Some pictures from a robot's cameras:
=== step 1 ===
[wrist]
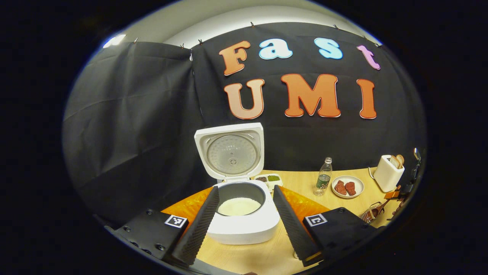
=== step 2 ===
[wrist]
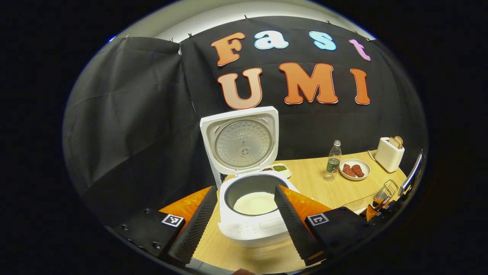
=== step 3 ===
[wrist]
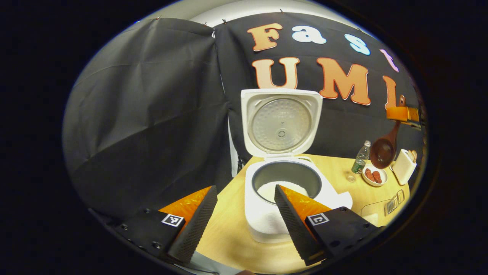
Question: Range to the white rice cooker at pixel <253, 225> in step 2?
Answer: Approximately 19.7 cm.

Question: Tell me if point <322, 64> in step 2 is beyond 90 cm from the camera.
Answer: No

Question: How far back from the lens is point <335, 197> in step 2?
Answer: I'd say 34.0 cm.

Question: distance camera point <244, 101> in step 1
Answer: Depth: 83.9 cm.

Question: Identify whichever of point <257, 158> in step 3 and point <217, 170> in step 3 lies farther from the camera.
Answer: Point <217, 170> in step 3 is the more distant one.

